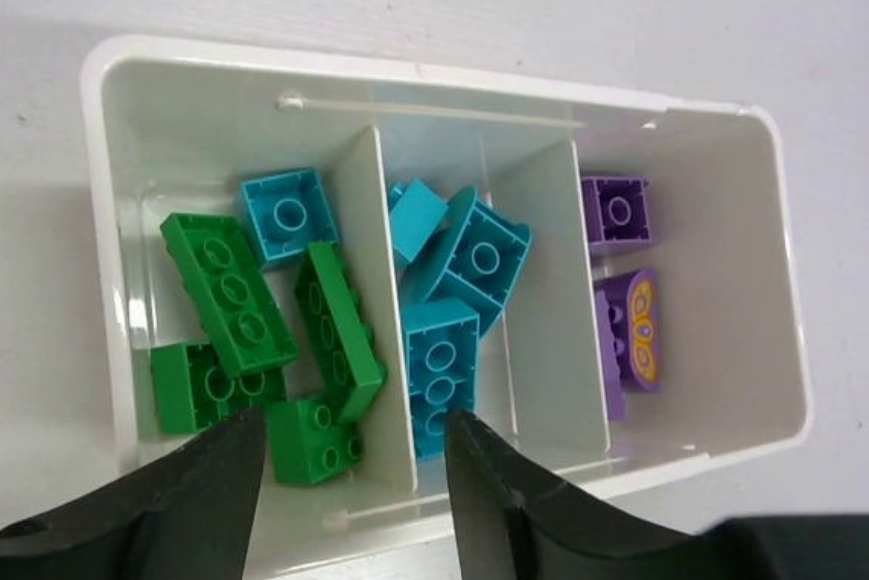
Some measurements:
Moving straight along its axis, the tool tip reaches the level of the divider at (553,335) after 8.7 centimetres.
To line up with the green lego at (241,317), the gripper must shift left.
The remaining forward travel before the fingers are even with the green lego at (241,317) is 6.5 centimetres.
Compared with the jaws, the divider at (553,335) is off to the right.
